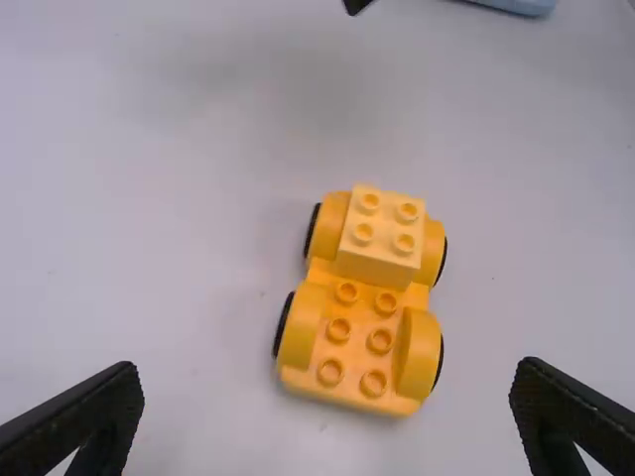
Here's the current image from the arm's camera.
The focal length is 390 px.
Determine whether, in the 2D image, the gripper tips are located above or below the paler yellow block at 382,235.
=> below
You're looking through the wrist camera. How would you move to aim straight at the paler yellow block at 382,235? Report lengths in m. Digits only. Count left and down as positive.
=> -0.022, -0.008
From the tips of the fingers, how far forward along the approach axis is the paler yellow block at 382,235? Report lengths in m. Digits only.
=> 0.068
